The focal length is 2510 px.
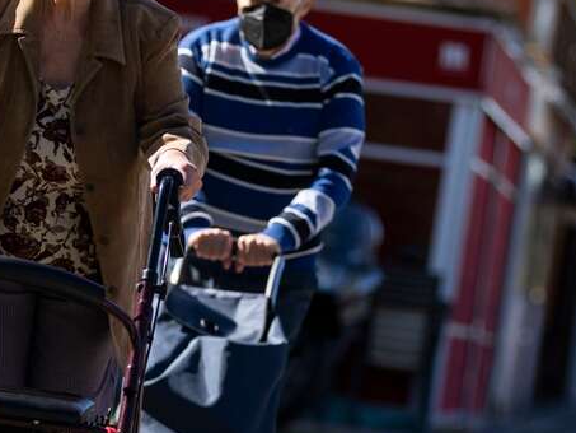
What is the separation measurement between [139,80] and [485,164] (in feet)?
56.4

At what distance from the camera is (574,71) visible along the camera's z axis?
113ft

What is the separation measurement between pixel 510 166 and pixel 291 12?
61.7ft

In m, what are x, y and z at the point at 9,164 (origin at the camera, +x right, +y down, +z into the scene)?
(-0.68, -0.13, 6.09)

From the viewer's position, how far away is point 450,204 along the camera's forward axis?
21.8 m

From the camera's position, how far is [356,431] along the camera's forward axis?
20.7 m

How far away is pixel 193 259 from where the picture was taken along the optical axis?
753 centimetres

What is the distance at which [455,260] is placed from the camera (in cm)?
2187

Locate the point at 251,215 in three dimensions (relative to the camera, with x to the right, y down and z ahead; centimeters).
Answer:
(-11, 0, 760)

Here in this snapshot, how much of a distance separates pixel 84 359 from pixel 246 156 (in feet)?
5.00

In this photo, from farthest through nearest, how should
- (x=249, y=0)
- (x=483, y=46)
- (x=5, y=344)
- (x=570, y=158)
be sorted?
(x=570, y=158) → (x=483, y=46) → (x=249, y=0) → (x=5, y=344)

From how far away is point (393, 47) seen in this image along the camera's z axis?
21.7 meters

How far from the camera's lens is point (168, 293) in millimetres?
7160

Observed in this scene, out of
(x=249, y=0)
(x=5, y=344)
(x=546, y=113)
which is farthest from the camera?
(x=546, y=113)

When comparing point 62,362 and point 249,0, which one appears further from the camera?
point 249,0

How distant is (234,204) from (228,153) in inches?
6.1

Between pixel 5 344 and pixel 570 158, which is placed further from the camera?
pixel 570 158

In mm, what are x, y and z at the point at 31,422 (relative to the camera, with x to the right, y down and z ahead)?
(-570, 456, 5553)

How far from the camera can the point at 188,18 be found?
2150 centimetres

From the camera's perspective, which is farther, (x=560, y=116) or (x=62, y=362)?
(x=560, y=116)

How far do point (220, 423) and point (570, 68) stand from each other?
27124mm

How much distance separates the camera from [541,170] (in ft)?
96.1

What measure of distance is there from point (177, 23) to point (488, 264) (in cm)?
1923
